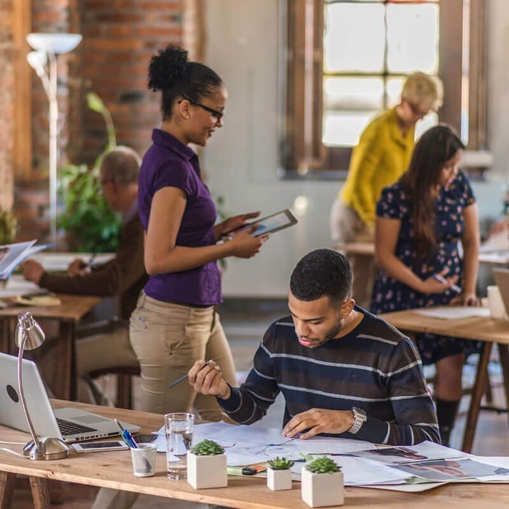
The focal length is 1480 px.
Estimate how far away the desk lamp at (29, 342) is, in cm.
286.6
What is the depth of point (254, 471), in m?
2.73
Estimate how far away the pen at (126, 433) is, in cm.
291.9
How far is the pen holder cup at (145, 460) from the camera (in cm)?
269.1
